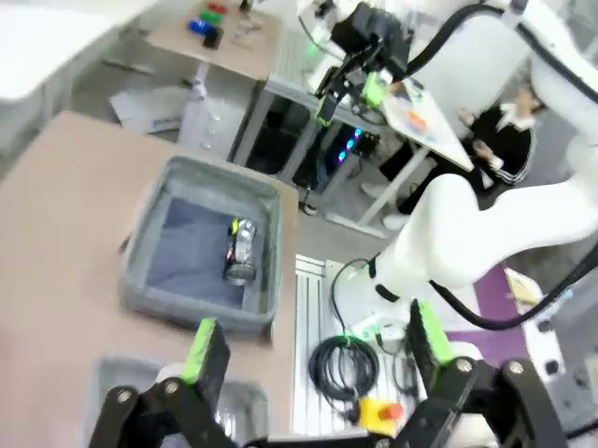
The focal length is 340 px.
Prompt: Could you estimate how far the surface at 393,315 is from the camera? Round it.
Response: Roughly 73 centimeters from the viewpoint.

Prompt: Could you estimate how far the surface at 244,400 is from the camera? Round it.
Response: Roughly 40 centimeters from the viewpoint.

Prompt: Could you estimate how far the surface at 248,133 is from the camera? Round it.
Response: Roughly 172 centimeters from the viewpoint.

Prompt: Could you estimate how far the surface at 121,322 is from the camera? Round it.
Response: Roughly 43 centimeters from the viewpoint.

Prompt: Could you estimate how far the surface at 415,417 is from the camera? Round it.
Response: Roughly 8 centimeters from the viewpoint.

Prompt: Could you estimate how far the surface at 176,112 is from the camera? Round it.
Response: Roughly 208 centimeters from the viewpoint.

